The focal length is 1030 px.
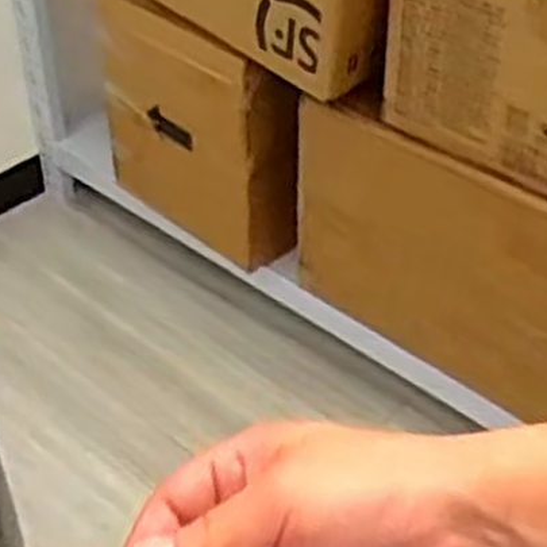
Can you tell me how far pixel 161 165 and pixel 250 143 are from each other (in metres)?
0.21

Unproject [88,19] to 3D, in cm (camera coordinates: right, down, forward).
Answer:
(-29.4, -40.4, 163.7)

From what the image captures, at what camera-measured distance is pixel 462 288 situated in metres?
1.23

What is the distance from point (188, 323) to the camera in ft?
5.14

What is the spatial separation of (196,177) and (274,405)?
343 millimetres

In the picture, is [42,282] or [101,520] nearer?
[101,520]

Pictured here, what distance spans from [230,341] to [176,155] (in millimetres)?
295

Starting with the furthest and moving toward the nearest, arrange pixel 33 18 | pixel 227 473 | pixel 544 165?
pixel 33 18, pixel 544 165, pixel 227 473

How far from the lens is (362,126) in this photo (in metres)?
1.21

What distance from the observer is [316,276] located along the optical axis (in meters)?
1.41

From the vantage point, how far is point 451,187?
1.16 metres

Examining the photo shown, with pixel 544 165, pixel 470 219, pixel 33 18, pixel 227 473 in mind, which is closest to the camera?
pixel 227 473

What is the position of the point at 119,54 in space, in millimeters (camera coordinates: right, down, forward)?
(-213, -304, 1430)

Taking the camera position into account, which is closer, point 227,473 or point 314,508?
point 314,508

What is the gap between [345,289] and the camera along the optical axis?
4.547 feet

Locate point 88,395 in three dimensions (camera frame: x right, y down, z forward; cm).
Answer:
(-25.3, 16.5, 147.0)

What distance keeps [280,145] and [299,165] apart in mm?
36

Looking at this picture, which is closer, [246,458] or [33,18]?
[246,458]

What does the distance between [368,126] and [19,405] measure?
609mm

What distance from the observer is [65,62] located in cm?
167.1

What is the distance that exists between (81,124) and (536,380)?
921mm

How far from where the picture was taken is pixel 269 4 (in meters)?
1.15

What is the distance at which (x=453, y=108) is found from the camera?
110.4cm
